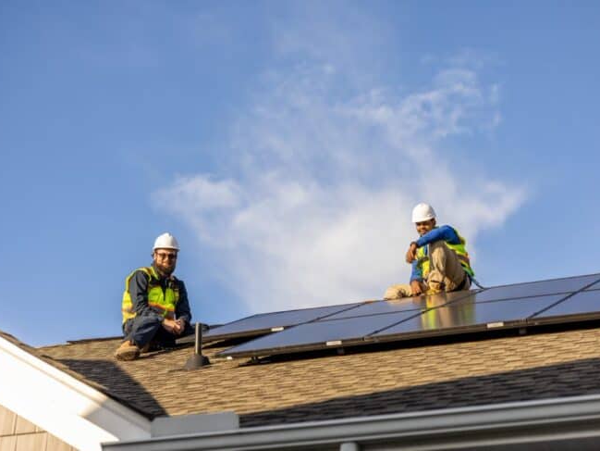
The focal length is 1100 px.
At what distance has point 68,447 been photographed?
370 inches

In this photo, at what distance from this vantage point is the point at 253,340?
1254 cm

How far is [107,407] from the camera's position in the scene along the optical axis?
363 inches

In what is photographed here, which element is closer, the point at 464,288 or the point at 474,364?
the point at 474,364

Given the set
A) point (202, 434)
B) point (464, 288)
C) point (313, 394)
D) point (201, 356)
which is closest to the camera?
point (202, 434)

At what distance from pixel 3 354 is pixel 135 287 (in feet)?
12.0

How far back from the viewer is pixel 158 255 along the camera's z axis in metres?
14.2

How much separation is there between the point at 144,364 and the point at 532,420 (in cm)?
607

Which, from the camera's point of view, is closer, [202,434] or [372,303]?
[202,434]

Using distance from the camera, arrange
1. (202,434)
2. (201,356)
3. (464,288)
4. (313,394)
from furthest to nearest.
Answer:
(464,288) → (201,356) → (313,394) → (202,434)

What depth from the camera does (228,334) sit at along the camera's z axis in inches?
512

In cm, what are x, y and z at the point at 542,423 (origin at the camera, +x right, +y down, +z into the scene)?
(162, 133, 734)

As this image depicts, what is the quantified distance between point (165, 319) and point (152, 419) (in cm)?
470

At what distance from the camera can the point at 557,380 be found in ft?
28.6

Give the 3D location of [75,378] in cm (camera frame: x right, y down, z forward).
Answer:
(-196, 133, 960)

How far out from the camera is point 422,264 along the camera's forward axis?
1486cm

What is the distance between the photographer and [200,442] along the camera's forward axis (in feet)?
26.7

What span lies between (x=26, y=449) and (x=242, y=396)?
1951mm

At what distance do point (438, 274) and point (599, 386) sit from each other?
579 centimetres

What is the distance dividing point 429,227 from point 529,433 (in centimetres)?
786

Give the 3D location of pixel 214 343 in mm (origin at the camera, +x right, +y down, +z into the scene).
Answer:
(-1053, 1438, 13448)

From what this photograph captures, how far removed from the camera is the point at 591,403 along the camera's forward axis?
7.24 meters
